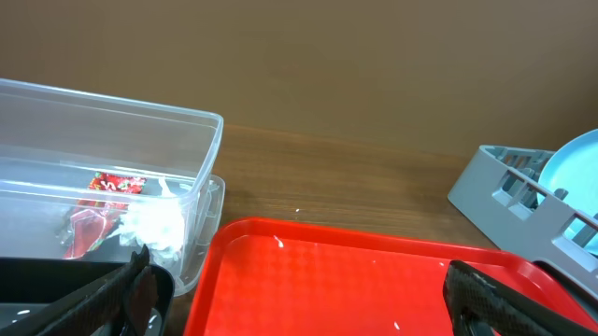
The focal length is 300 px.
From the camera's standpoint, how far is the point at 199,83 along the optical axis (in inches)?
21.95

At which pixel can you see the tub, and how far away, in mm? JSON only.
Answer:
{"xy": [192, 150], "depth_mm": 379}

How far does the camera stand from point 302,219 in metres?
0.393

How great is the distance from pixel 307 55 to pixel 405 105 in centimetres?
22.4

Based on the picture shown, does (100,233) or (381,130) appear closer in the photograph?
(100,233)

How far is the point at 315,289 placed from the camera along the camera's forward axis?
299 mm

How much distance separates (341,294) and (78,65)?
1.873 ft

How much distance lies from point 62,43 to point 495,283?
0.666 meters

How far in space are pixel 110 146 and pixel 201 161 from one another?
11.2 cm

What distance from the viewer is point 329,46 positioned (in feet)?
1.783

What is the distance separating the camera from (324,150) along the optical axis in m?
0.579

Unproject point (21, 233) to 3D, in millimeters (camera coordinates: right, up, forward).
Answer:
(-256, -60, 277)

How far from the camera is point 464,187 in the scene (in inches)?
18.84

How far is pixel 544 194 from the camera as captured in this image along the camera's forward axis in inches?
14.90

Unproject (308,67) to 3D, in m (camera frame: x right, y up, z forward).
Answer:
(0.017, 0.188, 0.560)

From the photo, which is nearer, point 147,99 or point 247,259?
point 247,259

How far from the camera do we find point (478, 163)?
0.461 meters

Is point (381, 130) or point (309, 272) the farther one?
point (381, 130)
